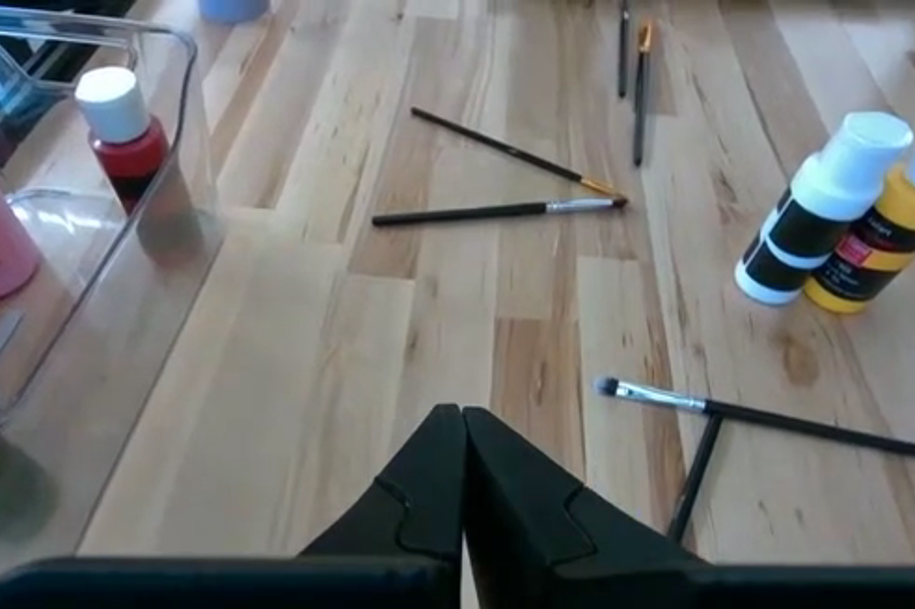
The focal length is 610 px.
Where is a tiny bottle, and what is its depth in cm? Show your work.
Position in the image: (832, 194)
Endpoints: (793, 181), (848, 226)
Size in the image = sqrt((848 - 793)**2 + (226 - 181)**2) = 71 px
True size ~ 3.1 cm
Depth = focal length * true size / size in the image = 610 * 3.1 / 71 = 26.6 cm
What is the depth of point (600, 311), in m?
0.320
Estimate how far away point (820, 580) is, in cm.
3.5
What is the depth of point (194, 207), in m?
0.313
